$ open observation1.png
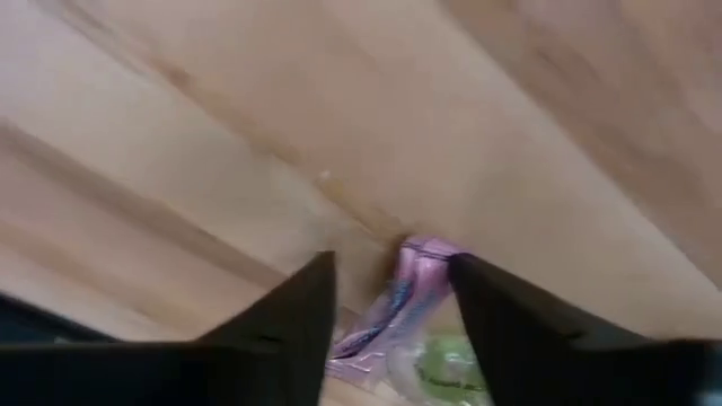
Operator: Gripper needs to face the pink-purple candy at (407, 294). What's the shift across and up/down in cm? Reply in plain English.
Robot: For a straight-on approach to the pink-purple candy at (407, 294), shift the end effector 0.1 cm to the right and 0.5 cm down.
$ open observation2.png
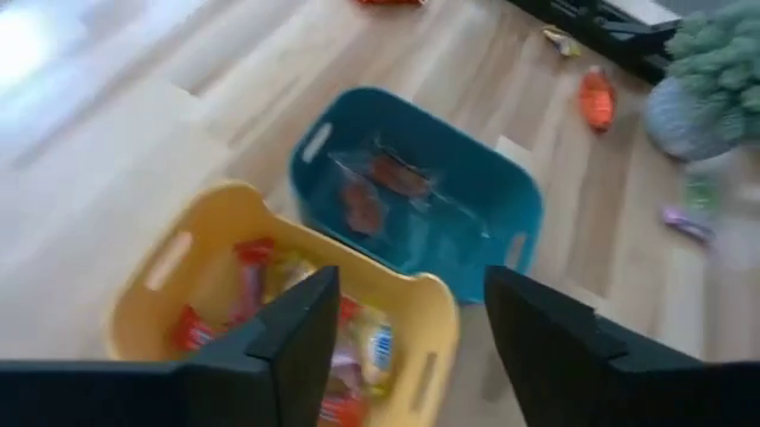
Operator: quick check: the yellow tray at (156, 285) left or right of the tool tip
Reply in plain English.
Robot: Relative to my fingers, the yellow tray at (156, 285) is on my left.
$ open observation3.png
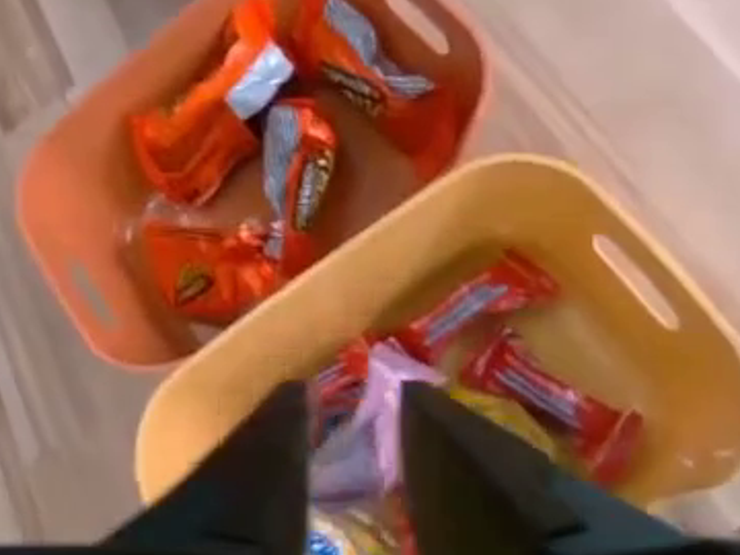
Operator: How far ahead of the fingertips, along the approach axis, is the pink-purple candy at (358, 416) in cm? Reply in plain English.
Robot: Depth-wise, along the approach, the pink-purple candy at (358, 416) lies in front of the fingers by 9.4 cm.
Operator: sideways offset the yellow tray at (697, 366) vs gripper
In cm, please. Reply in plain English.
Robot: Relative to the jaws, the side-to-side position of the yellow tray at (697, 366) is 9.6 cm to the right.
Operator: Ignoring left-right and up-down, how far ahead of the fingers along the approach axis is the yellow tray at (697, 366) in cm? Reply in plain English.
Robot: In the gripper's forward direction, the gap from the tips to the yellow tray at (697, 366) measures 6.4 cm.
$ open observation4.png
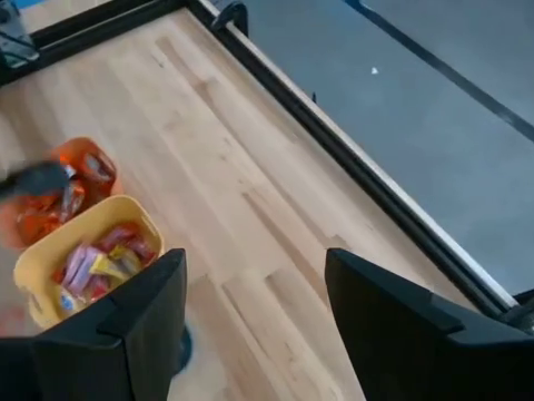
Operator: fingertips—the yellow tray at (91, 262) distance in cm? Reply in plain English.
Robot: The Euclidean distance from the gripper fingertips to the yellow tray at (91, 262) is 36.8 cm.
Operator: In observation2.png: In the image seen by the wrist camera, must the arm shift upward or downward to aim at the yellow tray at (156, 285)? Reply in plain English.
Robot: For the fingers to point right at the yellow tray at (156, 285), the wrist-cam view says move down.
